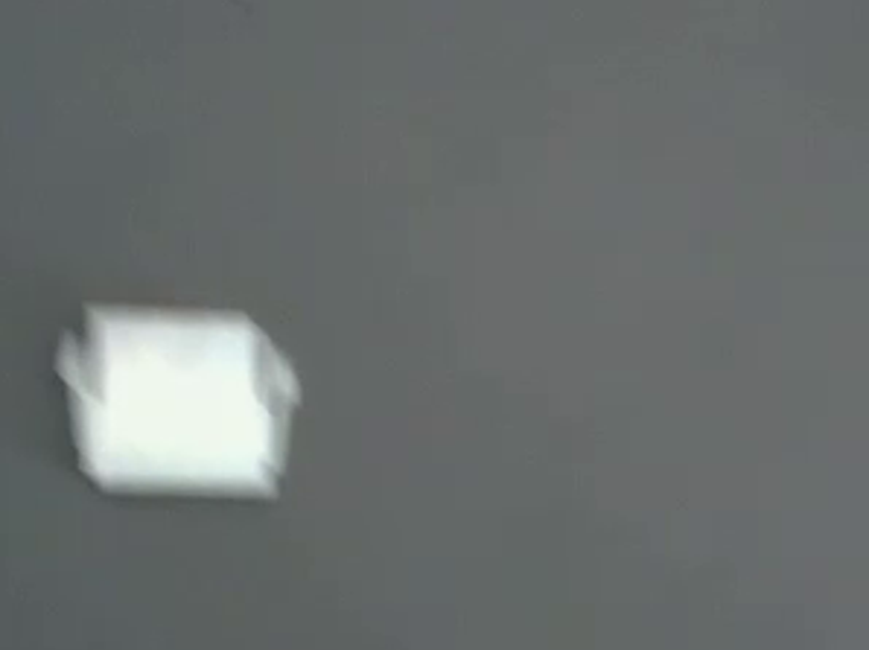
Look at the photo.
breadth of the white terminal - 1.3 inches
